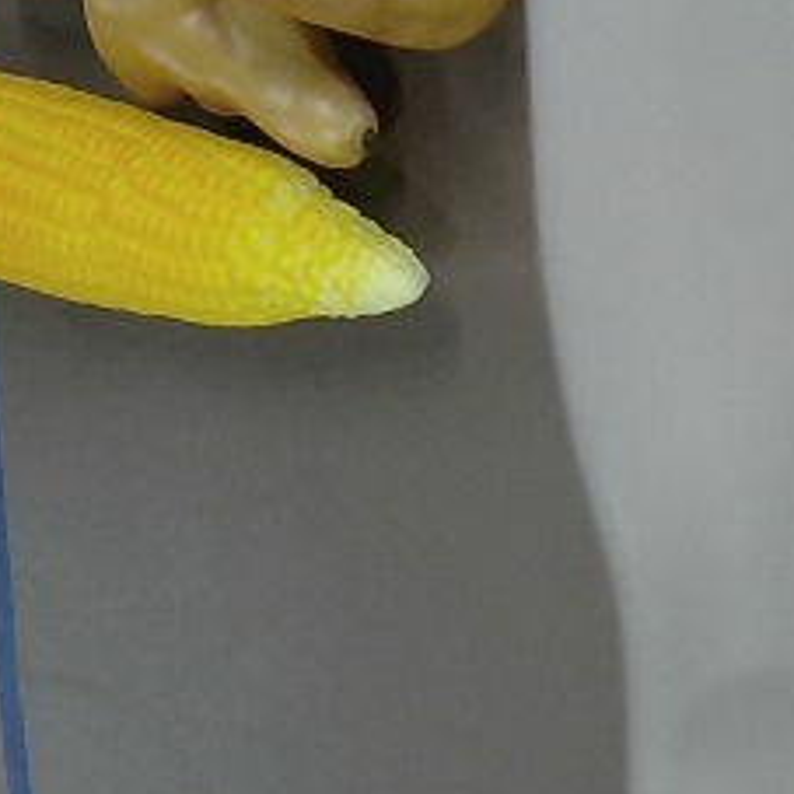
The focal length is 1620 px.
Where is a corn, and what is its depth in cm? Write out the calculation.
Position in the image: (57, 190)
Edge pixels: (68, 299), (121, 107)
Size in the image = √((121 - 68)² + (299 - 107)²) = 199 px
True size ≈ 4.6 cm
Distance from the camera = focal length × true size / size in the image = 1620 × 4.6 / 199 = 37.4 cm
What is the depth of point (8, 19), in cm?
42.5
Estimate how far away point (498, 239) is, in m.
0.355
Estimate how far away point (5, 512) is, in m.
0.467
